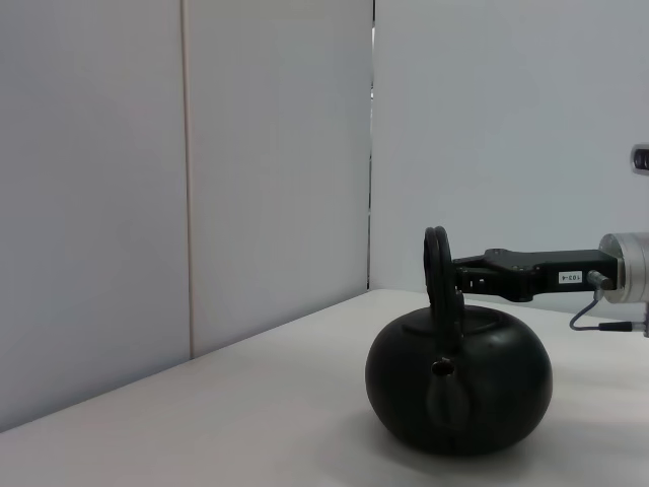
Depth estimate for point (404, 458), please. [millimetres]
439 millimetres

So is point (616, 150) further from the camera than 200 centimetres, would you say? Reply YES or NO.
NO

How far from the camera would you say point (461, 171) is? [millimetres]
905 millimetres

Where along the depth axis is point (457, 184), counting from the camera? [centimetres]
91.1 centimetres

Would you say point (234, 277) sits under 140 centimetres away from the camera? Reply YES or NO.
YES

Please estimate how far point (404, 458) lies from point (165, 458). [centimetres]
16.8 centimetres

